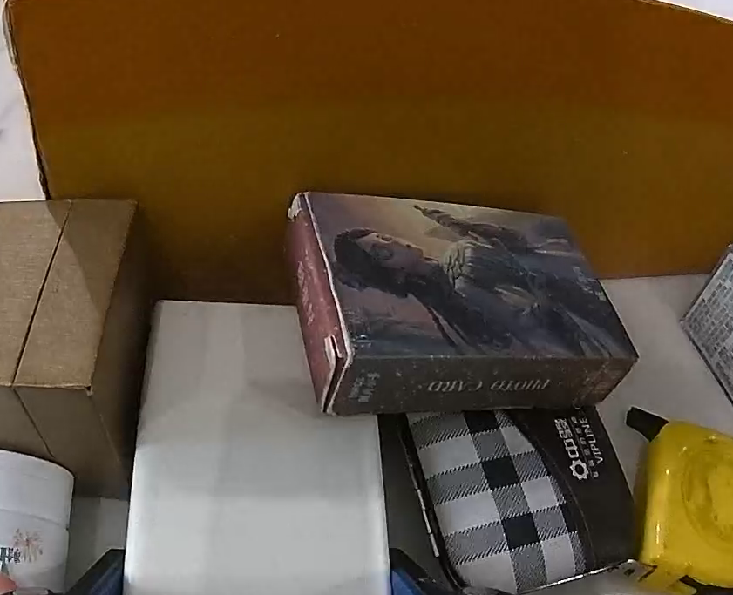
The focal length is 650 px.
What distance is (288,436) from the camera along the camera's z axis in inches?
5.68

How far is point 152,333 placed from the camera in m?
0.162

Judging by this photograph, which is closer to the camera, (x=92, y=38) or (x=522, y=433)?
(x=92, y=38)

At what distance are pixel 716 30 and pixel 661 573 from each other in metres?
0.156

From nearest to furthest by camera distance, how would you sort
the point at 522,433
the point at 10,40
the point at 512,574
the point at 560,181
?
the point at 10,40, the point at 512,574, the point at 522,433, the point at 560,181

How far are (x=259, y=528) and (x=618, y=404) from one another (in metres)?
0.135

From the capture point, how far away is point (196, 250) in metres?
0.184

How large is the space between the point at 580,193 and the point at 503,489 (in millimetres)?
101

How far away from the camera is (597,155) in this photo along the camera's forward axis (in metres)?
0.193

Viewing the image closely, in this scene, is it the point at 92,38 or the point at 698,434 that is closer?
the point at 92,38

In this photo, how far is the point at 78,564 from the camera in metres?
0.148

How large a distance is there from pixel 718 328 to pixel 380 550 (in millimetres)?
161

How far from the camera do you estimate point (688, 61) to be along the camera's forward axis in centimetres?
17.0

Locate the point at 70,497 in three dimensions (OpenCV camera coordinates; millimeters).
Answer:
(-73, 49, 145)

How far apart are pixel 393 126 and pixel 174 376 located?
0.085 m

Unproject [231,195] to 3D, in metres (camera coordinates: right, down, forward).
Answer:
(-0.035, -0.028, 0.172)

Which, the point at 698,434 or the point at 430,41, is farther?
the point at 698,434

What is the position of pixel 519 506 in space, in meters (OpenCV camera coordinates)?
(0.040, 0.051, 0.156)

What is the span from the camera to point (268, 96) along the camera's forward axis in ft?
0.497

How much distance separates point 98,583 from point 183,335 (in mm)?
70

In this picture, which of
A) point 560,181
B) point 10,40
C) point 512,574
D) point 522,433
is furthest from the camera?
point 560,181

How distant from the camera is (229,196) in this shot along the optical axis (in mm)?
173

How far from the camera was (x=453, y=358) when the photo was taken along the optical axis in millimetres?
148
